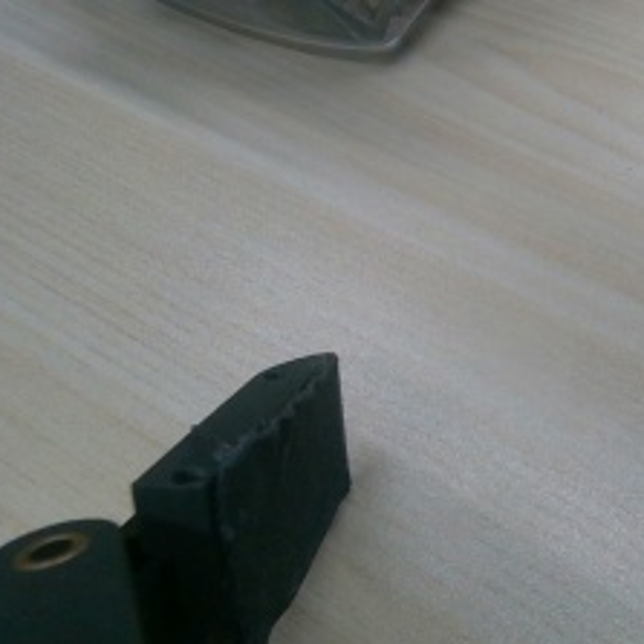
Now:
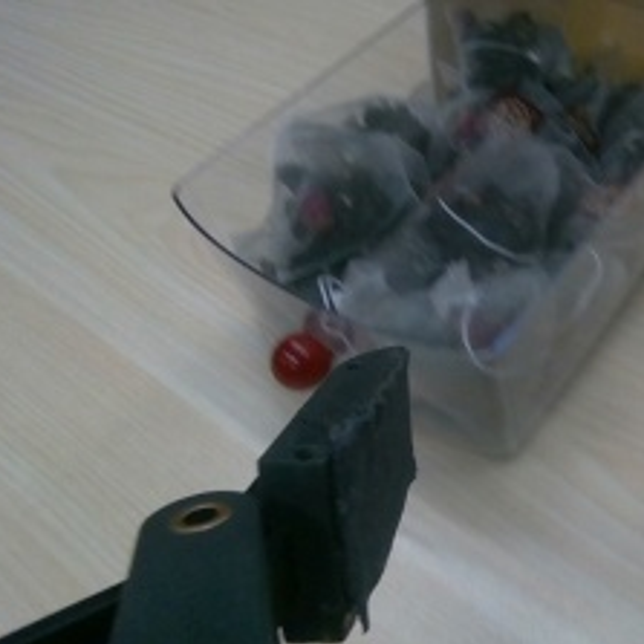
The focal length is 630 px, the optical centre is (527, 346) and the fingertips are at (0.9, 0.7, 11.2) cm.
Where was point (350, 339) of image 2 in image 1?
out of view
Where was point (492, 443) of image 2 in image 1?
[365, 40]
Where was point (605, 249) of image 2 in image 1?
out of view
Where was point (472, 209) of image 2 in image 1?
out of view
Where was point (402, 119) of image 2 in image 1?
out of view
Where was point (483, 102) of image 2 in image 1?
out of view
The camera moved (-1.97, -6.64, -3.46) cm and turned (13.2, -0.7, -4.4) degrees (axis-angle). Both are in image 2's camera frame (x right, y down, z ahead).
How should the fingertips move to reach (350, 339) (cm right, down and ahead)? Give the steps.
In image 1: out of view, so can't triangulate
Depth by eye ≈ 17.5 cm
Right of the camera = (x - centre x) · depth / focal length = (350 - 527) · 17.5 / 630 = -4.9 cm
Down from the camera = (y - centre y) · depth / focal length = (339 - 346) · 17.5 / 630 = -0.2 cm
Offset = (right, down, depth) - fingertips = (-4.9, -0.2, 17.5) - (0.9, 0.7, 11.2) = (-5.8, -0.9, 6.3) cm
Between the fingers? no
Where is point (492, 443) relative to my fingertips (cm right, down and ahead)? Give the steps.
In image 1: (365, 40)
Lens distortion: small
With the camera's turn undone = (365, 40) rotated by (-13.2, 0.7, 4.4) degrees = (402, 194)
Parallax in y = 194 - 443 = -249 px
Pixels from centre = 194 - 346 = -152 px
Depth = (focal length · move down - pixels from centre · move ahead) / parallax = (630 · (-6.64) - (-152) · (-3.46)) / (-249) = (-4183.2 - 525.92) / (-249) = -4709.12 / (-249) = 18.9 cm
Right of the camera = (x - centre x) · depth / focal length = (492 - 527) · 18.9 / 630 = -1.1 cm
Down from the camera = (y - centre y) · depth / focal length = (443 - 346) · 18.9 / 630 = 2.9 cm
Offset = (right, down, depth) - fingertips = (-1.1, 2.9, 18.9) - (0.9, 0.7, 11.2) = (-2.0, 2.2, 7.7) cm
Between the fingers? no
